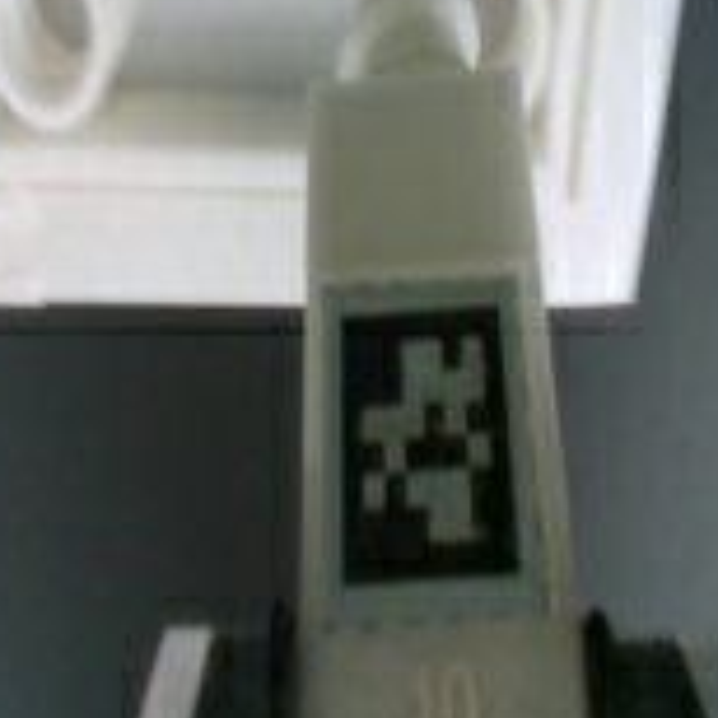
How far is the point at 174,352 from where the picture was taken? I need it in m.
about 0.251m
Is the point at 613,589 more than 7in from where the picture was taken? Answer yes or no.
yes
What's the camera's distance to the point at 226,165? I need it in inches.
about 8.0in
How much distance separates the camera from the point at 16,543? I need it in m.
about 0.278m
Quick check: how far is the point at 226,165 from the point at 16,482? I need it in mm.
about 120mm
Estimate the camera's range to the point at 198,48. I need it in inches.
about 8.5in
